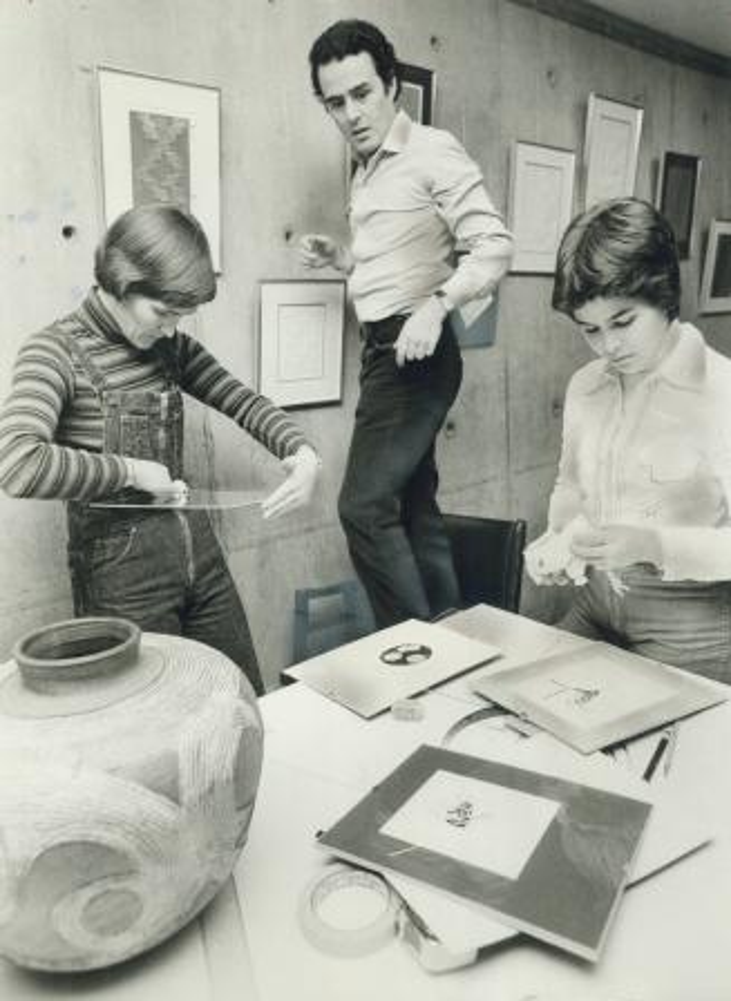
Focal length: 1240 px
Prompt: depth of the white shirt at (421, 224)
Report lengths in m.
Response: 2.508

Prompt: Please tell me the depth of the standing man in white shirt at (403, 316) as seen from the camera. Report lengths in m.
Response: 2.610

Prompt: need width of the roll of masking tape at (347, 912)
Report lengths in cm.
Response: 12.4

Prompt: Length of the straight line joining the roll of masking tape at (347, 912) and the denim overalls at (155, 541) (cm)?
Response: 95.2

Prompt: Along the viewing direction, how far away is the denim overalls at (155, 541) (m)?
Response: 2.333

